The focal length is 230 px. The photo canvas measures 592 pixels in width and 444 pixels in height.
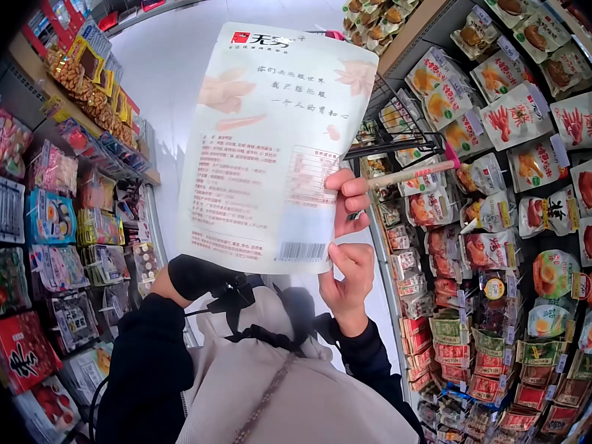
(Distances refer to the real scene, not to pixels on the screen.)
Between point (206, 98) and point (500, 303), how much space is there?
1129 millimetres

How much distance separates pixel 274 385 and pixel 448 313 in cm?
112.0

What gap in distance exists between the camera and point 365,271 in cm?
22.4

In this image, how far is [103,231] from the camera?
72.5cm

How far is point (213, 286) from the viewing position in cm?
28.4

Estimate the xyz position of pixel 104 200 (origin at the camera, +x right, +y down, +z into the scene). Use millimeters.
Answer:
(-860, -101, 751)

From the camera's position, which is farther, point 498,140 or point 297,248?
point 498,140

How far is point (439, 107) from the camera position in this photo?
73.1 cm

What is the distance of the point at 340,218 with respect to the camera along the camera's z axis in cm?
24.0

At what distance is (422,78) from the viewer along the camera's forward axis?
0.75 m

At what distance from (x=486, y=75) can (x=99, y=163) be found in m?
1.54

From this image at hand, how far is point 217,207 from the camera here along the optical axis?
0.656 ft

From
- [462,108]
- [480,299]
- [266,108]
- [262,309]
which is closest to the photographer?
[266,108]

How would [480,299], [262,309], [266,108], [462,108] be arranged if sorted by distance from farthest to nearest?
1. [480,299]
2. [462,108]
3. [262,309]
4. [266,108]

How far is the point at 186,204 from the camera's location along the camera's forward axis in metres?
0.21

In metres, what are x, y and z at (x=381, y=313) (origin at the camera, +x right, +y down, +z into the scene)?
(0.627, 0.680, 1.515)

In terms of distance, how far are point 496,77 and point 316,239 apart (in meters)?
0.96

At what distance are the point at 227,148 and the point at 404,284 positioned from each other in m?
1.42

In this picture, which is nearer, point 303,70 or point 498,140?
point 303,70

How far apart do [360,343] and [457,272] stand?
782mm

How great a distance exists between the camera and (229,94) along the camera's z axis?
0.18 metres

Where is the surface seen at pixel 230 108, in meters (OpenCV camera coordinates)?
(-0.060, -0.104, 0.185)
